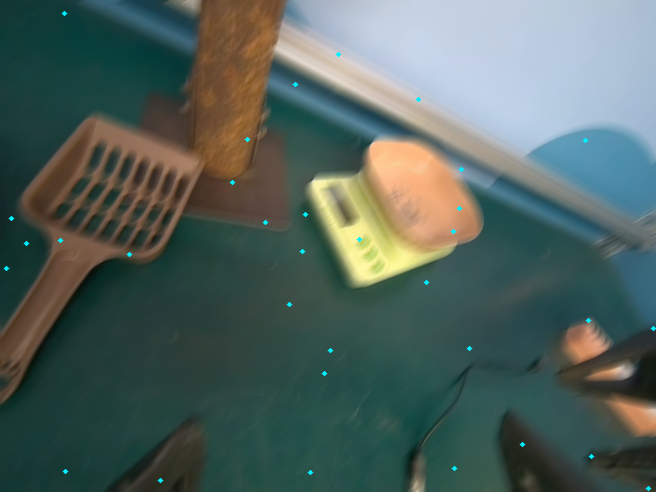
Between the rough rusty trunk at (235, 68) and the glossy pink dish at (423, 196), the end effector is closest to the rough rusty trunk.
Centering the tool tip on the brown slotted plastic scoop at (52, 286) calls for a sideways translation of 187 mm to the left.
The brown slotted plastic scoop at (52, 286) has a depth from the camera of 182 mm.
